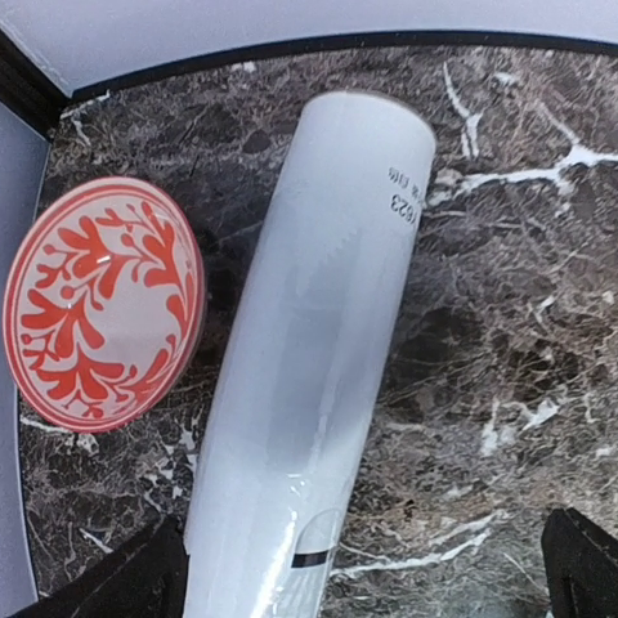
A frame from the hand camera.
The white cardboard tube is located 73 mm from the end effector's fingertips.
